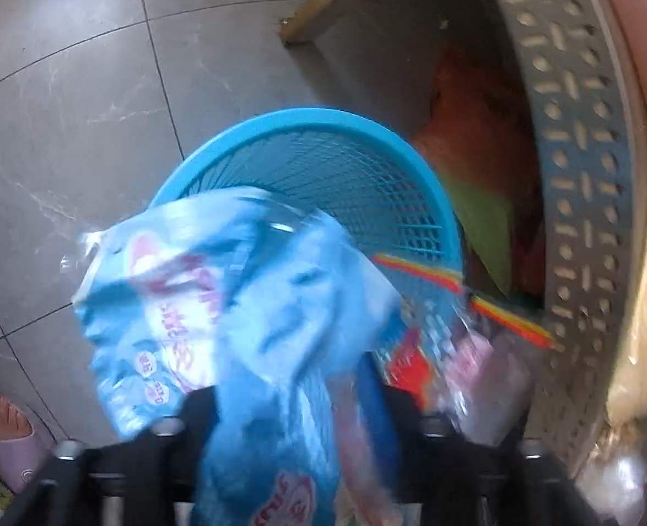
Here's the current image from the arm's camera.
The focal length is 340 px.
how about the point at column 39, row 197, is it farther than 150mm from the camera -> Yes
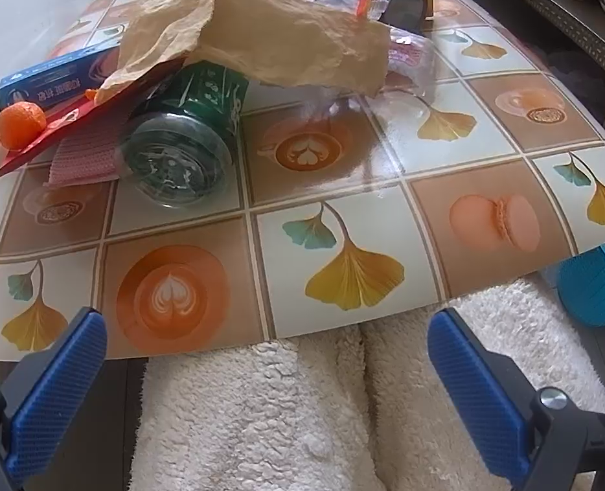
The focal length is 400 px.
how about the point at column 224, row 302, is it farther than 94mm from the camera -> Yes
